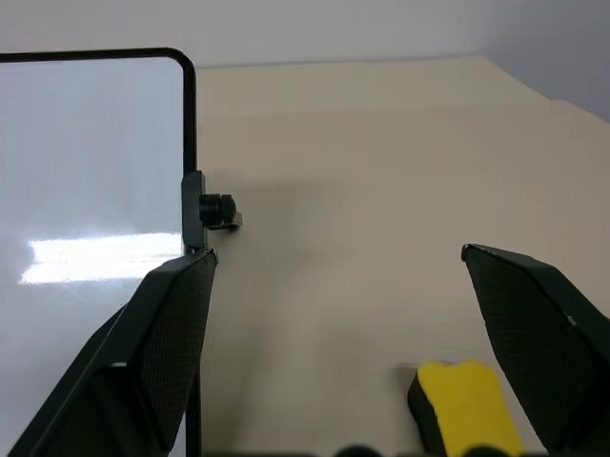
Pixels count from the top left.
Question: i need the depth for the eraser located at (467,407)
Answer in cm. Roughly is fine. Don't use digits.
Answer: sixteen centimetres

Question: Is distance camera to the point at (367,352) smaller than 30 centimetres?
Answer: yes

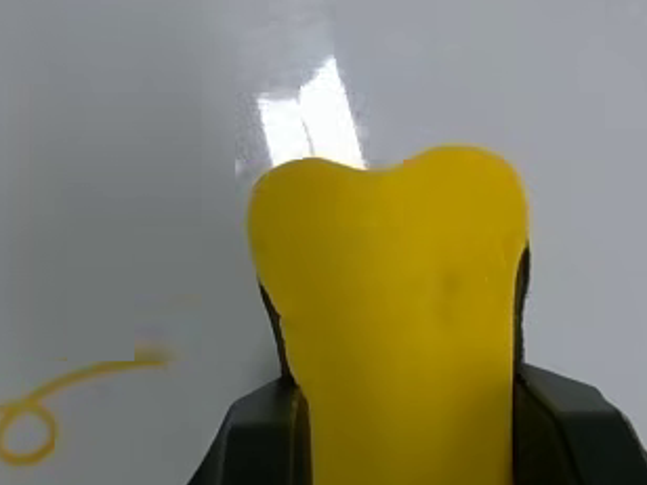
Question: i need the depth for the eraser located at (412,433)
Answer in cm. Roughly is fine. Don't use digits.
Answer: nine centimetres

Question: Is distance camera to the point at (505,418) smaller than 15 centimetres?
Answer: yes

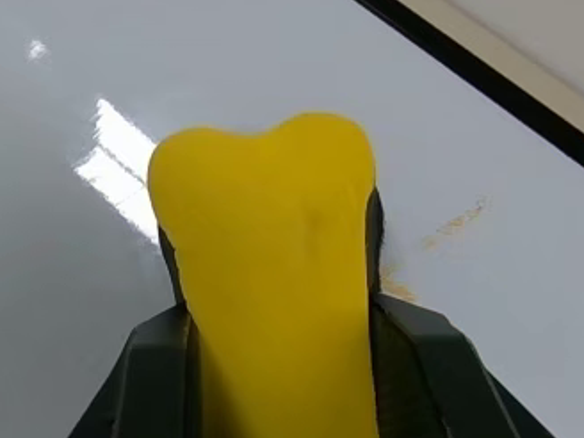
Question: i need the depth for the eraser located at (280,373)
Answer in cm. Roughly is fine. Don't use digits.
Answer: nine centimetres

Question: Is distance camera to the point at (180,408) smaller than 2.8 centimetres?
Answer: no

